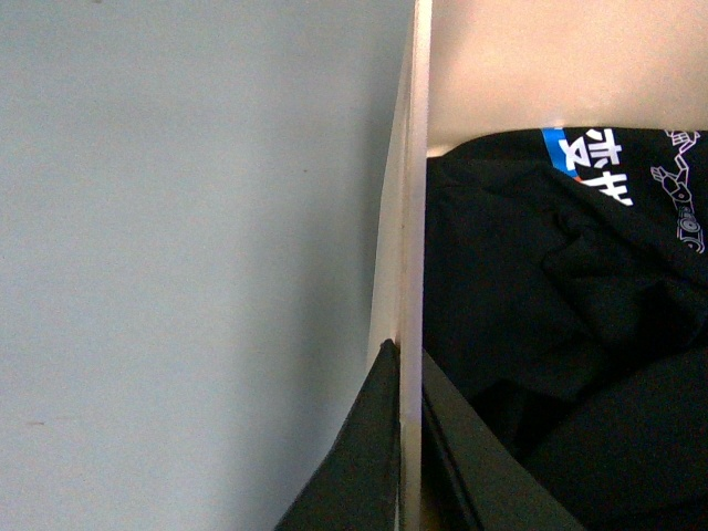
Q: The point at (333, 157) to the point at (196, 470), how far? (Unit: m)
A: 0.312 meters
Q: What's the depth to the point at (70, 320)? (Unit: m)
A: 0.411 meters
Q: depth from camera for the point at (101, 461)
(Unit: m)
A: 0.382 meters
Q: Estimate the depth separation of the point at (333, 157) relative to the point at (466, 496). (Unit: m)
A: 0.376 meters
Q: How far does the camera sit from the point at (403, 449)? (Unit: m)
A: 0.077 meters
